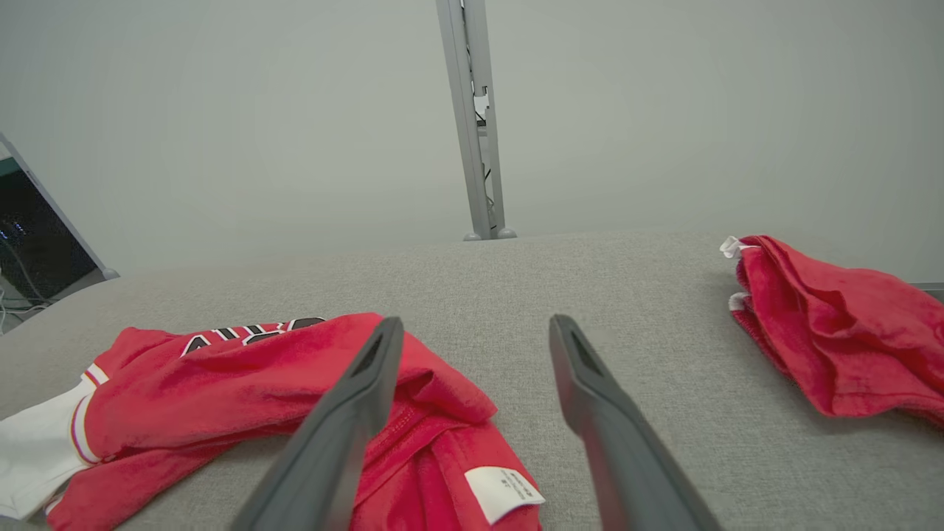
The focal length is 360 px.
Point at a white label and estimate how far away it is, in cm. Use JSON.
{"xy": [504, 492], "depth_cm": 16.4}
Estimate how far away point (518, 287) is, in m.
0.346
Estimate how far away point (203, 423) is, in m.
0.204
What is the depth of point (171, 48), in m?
0.606
